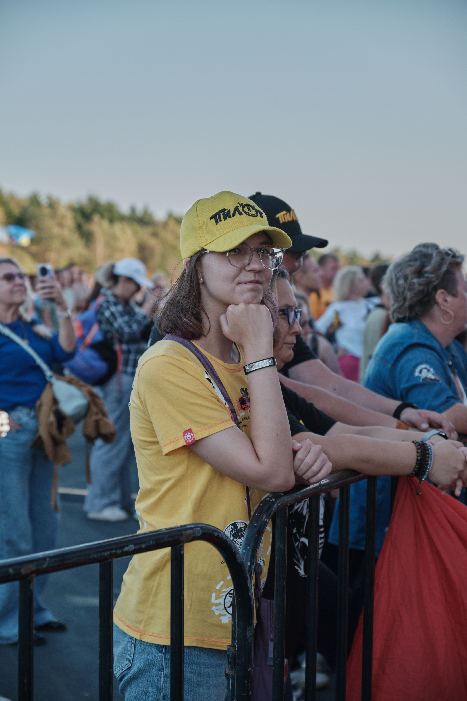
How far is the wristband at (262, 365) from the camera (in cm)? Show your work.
Edge pixels: (243, 370), (276, 360)
Real size ~ 6.5 cm
Size in pixels = sqrt((276 - 243)**2 + (370 - 360)**2) = 34 px
Focal length ~ 1550 px
Distance from the camera = focal length * real size / size in pixels = 1550 * 6.5 / 34 = 296.3 cm
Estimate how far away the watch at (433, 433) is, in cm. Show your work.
Edge pixels: (421, 439), (448, 436)
Real size ~ 6.0 cm
Size in pixels = sqrt((448 - 421)**2 + (439 - 436)**2) = 27 px
Distance from the camera = focal length * real size / size in pixels = 1550 * 6.0 / 27 = 344.4 cm
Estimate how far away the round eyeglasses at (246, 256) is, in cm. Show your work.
Edge pixels: (225, 254), (282, 258)
Real size ~ 11.3 cm
Size in pixels = sqrt((282 - 225)**2 + (258 - 254)**2) = 57 px
Distance from the camera = focal length * real size / size in pixels = 1550 * 11.3 / 57 = 307.3 cm
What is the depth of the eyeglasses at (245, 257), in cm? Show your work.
Edge pixels: (225, 253), (282, 258)
Real size ~ 11.4 cm
Size in pixels = sqrt((282 - 225)**2 + (258 - 253)**2) = 57 px
Distance from the camera = focal length * real size / size in pixels = 1550 * 11.4 / 57 = 310.0 cm
